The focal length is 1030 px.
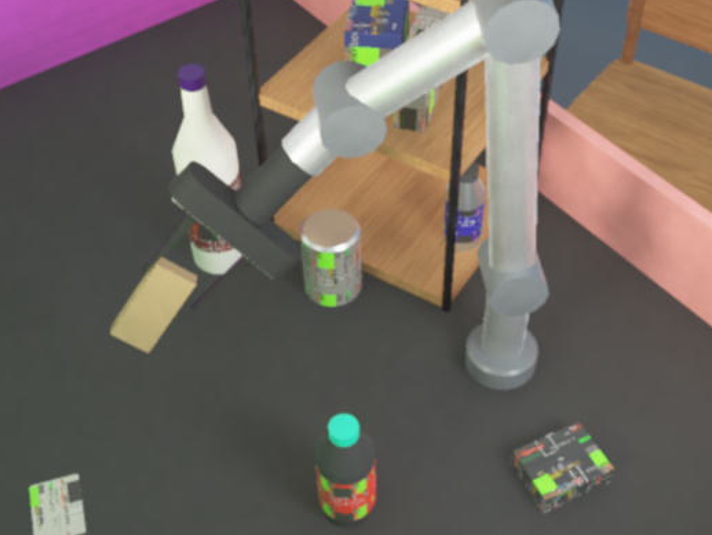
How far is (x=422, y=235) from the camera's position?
138.3 centimetres

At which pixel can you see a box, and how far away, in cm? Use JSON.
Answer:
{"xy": [153, 305], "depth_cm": 108.6}

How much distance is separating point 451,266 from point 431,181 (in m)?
0.237

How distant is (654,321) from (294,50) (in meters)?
0.756

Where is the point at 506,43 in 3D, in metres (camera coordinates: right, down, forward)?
(0.126, -0.188, 0.862)

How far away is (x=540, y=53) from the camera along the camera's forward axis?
2.866 ft

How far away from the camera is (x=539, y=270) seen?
110.8 cm

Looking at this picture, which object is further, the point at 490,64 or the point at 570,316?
the point at 570,316

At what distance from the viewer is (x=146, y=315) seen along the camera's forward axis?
1.091 metres

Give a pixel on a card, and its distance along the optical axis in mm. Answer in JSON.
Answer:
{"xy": [57, 513], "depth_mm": 1132}

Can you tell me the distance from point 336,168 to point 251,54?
0.312 m

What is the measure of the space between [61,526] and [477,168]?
641 millimetres

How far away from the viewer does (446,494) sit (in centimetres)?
113.8

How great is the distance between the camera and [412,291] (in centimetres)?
133.3

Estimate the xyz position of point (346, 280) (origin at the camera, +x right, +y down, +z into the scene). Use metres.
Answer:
(-0.012, 0.016, 1.288)

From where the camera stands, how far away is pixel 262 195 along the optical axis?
3.351 ft

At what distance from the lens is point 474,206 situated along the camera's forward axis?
1302 millimetres

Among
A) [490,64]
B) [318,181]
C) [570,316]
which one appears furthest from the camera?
[318,181]
